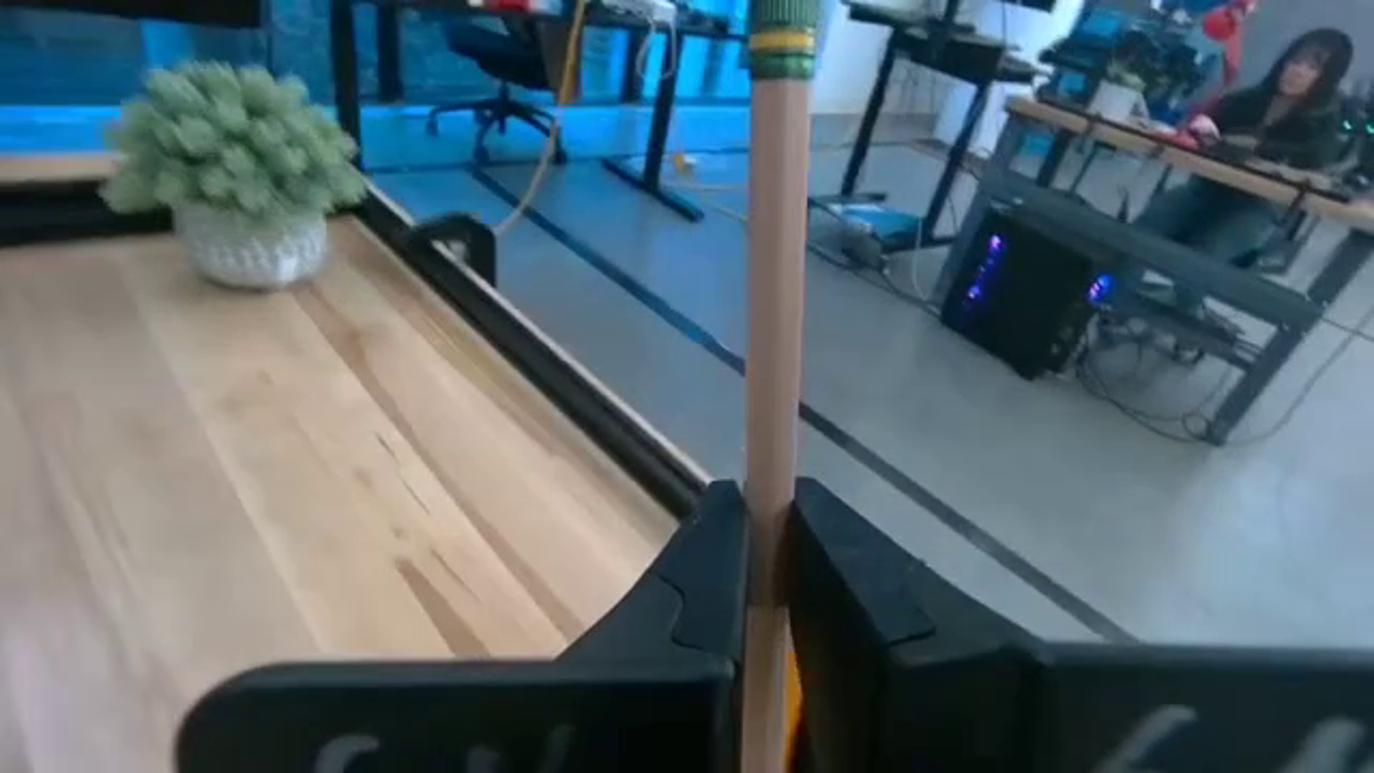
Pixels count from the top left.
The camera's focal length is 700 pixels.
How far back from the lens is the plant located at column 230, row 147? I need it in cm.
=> Estimated at 43.0 centimetres.
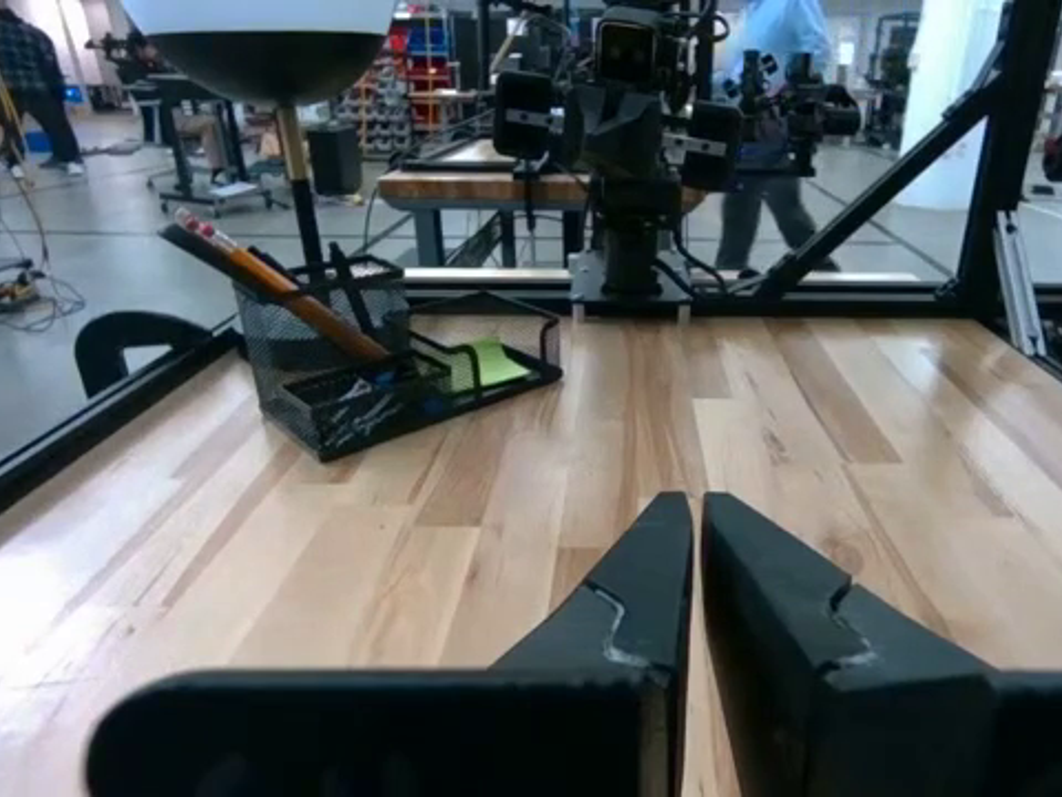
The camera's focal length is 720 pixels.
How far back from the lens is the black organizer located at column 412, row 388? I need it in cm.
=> Estimated at 51.4 centimetres.
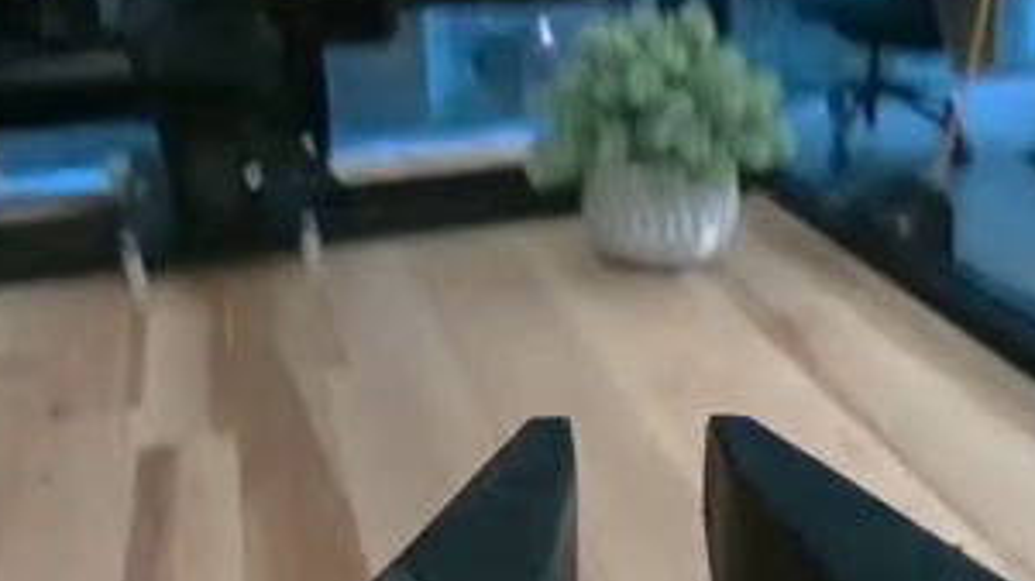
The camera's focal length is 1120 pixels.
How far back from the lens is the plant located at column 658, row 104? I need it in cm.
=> Estimated at 59.7 centimetres.
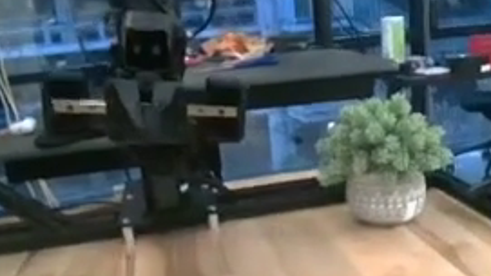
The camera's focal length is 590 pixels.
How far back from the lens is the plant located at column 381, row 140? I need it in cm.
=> Estimated at 63.4 centimetres.
